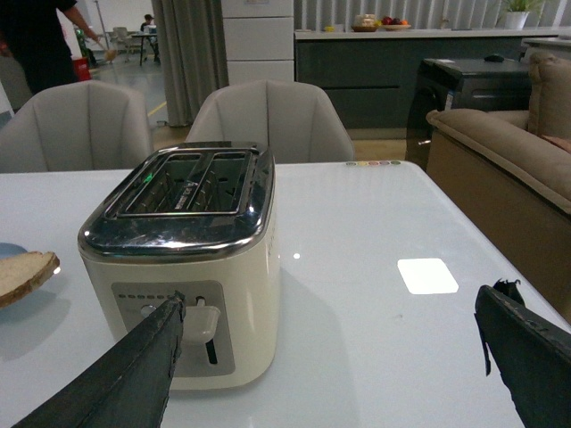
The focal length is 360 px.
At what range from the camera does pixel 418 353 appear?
0.402 meters

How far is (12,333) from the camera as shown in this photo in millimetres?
435

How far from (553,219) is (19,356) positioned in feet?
4.100

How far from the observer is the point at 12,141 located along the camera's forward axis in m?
0.971

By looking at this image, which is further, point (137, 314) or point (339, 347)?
point (339, 347)

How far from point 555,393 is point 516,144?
4.576 feet

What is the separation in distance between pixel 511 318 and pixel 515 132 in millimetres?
1483

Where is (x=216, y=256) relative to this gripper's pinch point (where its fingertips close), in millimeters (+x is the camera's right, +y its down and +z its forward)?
(-58, 5, 153)

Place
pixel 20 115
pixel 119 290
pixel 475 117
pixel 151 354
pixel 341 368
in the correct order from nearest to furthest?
1. pixel 151 354
2. pixel 119 290
3. pixel 341 368
4. pixel 20 115
5. pixel 475 117

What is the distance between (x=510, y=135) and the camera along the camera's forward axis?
1.278 metres

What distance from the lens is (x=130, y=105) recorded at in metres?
1.009

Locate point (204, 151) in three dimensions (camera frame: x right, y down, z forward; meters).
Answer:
(-0.100, -0.081, 0.429)

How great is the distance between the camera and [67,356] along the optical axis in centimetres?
40.4

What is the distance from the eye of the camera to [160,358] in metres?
0.084

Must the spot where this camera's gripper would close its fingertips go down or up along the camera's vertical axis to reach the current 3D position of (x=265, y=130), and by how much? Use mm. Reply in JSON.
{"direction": "up", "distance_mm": 285}

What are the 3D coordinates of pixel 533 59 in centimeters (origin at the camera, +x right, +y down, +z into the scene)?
(113.5, -73.3, 161.8)

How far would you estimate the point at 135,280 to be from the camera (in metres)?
0.258

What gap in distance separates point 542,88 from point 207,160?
1708 millimetres

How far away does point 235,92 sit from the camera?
3.381 feet

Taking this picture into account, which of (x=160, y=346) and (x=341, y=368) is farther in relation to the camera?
(x=341, y=368)

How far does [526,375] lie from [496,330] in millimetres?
12

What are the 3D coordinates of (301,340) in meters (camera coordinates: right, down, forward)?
(0.016, 0.145, 0.420)

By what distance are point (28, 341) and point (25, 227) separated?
307mm

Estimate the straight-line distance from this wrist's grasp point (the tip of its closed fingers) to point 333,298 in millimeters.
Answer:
394

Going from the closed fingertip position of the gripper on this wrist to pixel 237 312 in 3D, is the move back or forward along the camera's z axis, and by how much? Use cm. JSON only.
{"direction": "forward", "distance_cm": 18.4}

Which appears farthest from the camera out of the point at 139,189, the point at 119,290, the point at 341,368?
the point at 341,368
